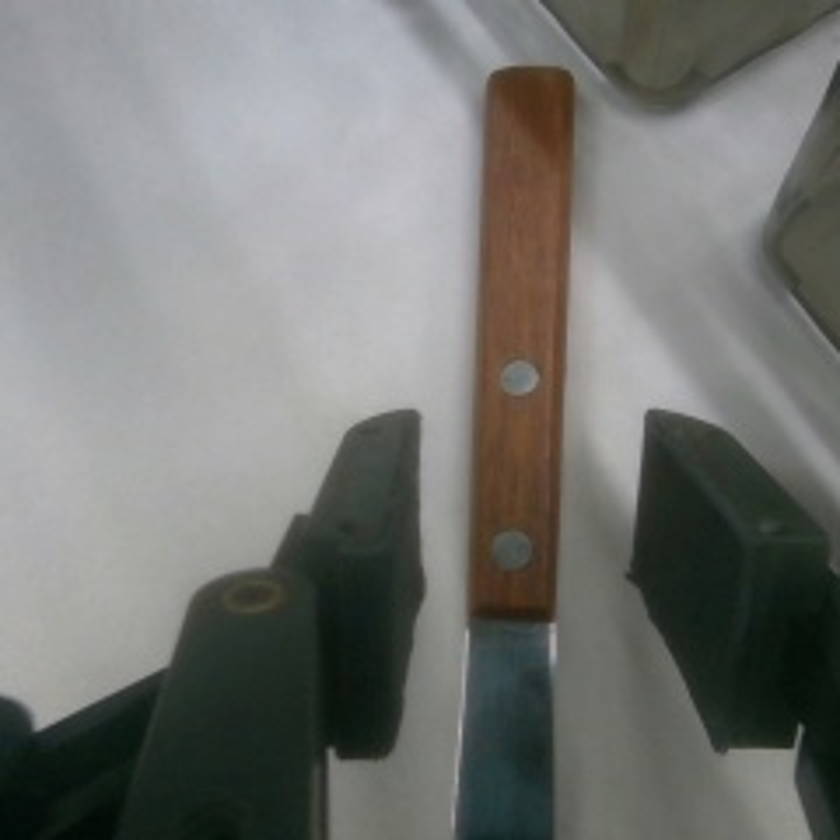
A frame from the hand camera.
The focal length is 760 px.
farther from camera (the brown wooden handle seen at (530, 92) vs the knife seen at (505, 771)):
The brown wooden handle
